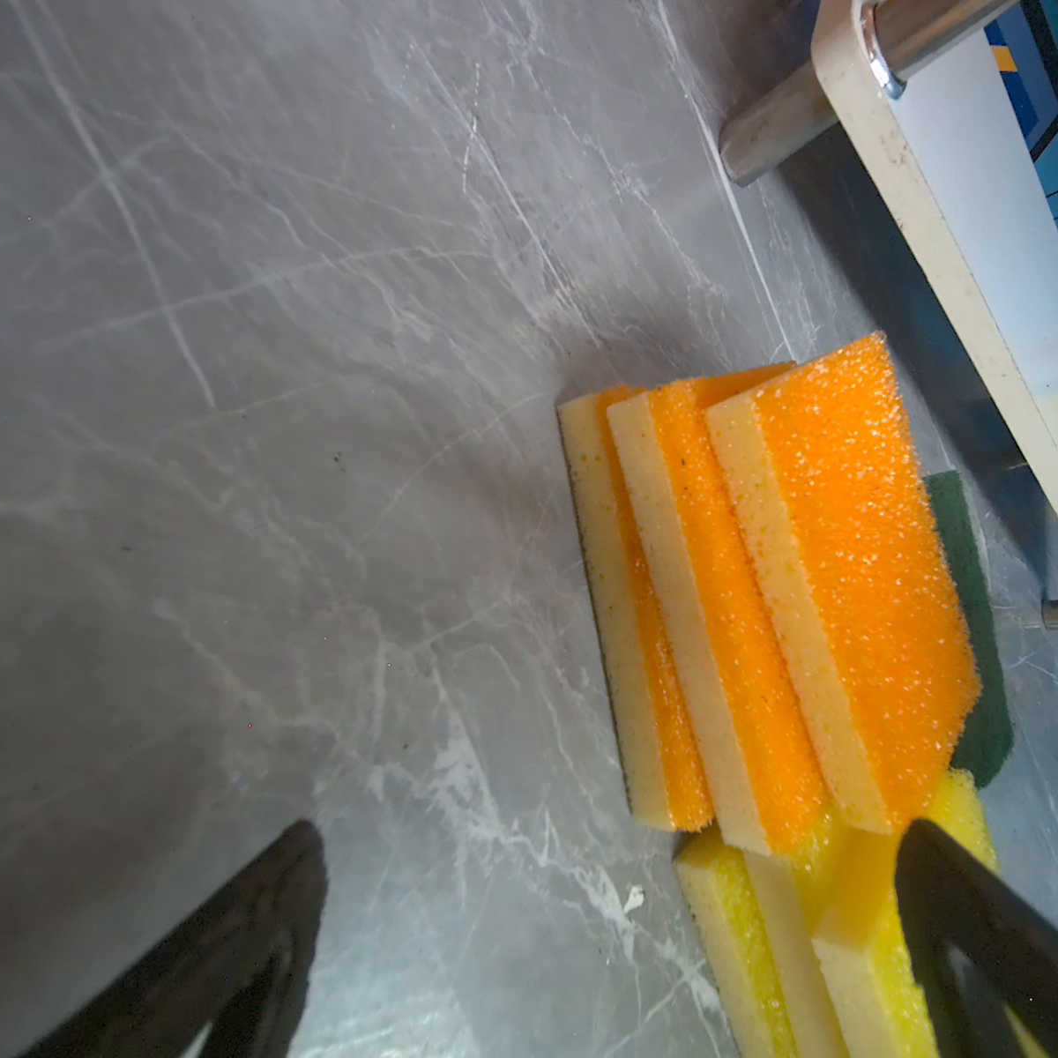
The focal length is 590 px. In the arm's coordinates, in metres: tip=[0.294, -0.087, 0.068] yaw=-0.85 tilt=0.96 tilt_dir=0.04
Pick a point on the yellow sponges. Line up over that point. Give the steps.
Yellow sponges: at (742, 945)
Going straight down, the gripper lands at: (437, 802)
Offset right in the picture ≈ 0.091 m
Offset up in the picture ≈ -0.047 m
Picture right, in the arm's axes = (cos(yaw), sin(yaw)) = (cos(-0.85), sin(-0.85)) = (0.660, -0.751)
Picture up, in the arm's axes = (-sin(yaw), cos(yaw)) = (0.751, 0.660)
Move = offset right × picture right + offset up × picture up = 0.091 × (0.660, -0.751) + (-0.047) × (0.751, 0.660) = (0.025, -0.099) m
New position = tip + move = (0.294, -0.087) + (0.025, -0.099) = (0.319, -0.186) m
Length of the move = √(0.025² + (-0.099)²) = 0.102 m
Lined up before the move (within 0.02 m)? 0.102 ≥ 0.02, so no
